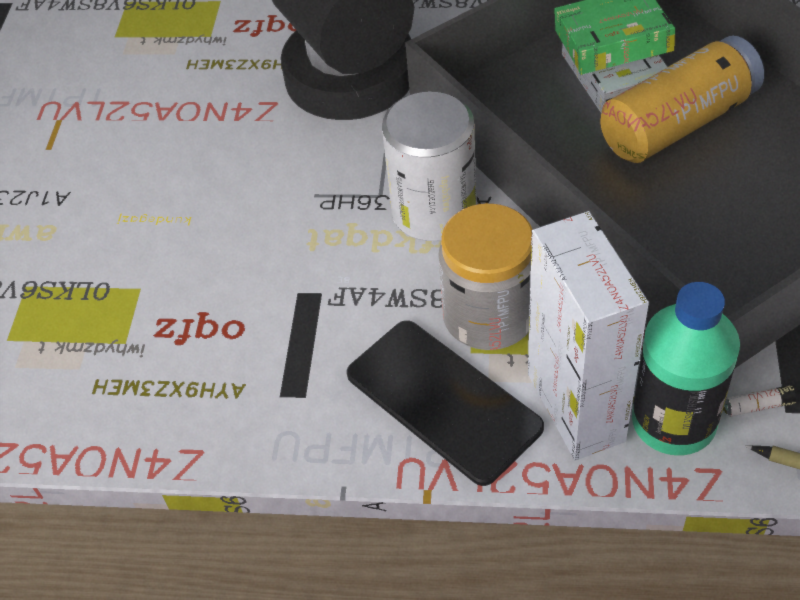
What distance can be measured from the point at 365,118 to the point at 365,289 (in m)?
0.205

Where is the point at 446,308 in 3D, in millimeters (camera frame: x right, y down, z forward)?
(36, 7, 895)

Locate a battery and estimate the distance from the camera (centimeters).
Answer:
[760,400], 84.8 centimeters

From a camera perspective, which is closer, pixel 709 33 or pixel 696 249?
pixel 696 249

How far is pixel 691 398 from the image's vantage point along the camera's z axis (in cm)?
77.9

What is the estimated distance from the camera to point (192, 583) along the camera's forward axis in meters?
1.631

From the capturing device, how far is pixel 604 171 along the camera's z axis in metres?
1.014

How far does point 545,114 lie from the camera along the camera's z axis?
3.489 ft

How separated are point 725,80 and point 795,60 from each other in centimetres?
9.7

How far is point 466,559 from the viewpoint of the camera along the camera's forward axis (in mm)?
1623

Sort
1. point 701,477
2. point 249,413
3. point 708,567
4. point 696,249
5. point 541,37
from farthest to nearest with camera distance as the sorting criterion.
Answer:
point 708,567, point 541,37, point 696,249, point 249,413, point 701,477

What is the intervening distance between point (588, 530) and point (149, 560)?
63.3 centimetres

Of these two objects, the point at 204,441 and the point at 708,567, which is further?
the point at 708,567

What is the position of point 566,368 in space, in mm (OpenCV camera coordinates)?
(114, 47, 786)

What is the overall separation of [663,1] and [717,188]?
0.257 m

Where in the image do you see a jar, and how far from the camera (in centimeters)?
(486, 276), 83.5 centimeters

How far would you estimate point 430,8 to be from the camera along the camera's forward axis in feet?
3.852

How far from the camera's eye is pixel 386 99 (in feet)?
3.518

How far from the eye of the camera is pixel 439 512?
0.843m
